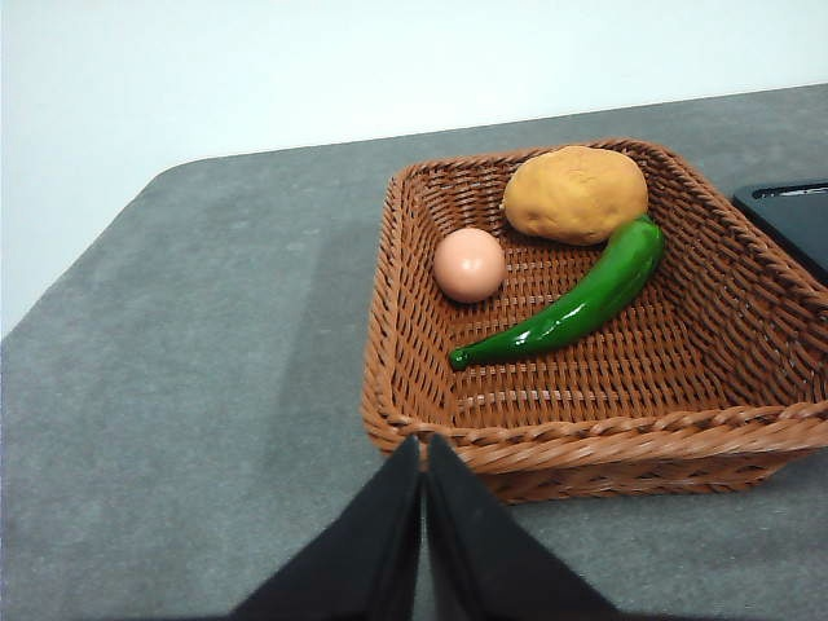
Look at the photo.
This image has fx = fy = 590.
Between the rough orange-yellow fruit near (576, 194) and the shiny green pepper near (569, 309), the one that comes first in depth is the shiny green pepper.
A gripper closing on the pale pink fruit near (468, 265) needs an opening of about 0.042 m.
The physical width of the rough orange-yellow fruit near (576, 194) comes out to 0.091 m.
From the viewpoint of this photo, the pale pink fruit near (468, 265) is 0.337 m away.
